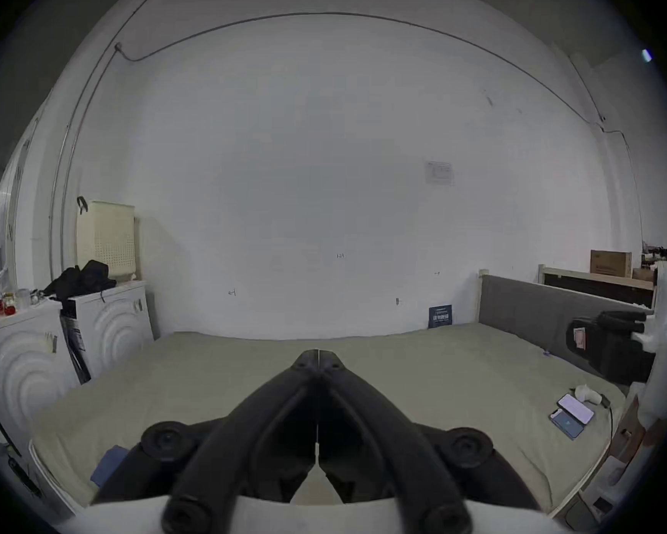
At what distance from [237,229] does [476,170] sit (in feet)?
5.462

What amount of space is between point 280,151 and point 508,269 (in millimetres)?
1810

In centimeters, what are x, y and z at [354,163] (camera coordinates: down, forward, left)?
(-61.1, 118.7, -13.0)

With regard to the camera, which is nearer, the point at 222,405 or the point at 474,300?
the point at 222,405

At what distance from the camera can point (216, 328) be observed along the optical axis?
3.920ft

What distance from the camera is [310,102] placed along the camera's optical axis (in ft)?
3.677

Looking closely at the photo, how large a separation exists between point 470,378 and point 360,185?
3.658ft

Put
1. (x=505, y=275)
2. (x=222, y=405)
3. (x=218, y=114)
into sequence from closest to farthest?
(x=222, y=405)
(x=218, y=114)
(x=505, y=275)

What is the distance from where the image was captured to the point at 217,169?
1.116m

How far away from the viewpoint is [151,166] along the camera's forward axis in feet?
3.502

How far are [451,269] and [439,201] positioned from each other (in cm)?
44.4

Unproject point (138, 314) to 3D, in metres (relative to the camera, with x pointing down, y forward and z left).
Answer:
(0.295, 0.936, 1.165)

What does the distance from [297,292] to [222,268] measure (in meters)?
0.474

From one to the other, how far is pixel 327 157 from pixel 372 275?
741 millimetres

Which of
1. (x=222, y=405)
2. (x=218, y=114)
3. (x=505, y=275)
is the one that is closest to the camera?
(x=222, y=405)

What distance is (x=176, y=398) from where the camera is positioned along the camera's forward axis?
0.534 m

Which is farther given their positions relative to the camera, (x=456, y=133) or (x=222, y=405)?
(x=456, y=133)

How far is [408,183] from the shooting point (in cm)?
122.6

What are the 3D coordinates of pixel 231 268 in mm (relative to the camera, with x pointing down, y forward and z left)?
(9, 1178, 596)

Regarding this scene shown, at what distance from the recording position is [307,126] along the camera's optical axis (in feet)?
3.734

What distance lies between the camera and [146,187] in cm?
108.1

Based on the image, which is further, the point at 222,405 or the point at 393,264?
the point at 393,264

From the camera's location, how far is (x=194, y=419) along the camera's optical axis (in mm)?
462
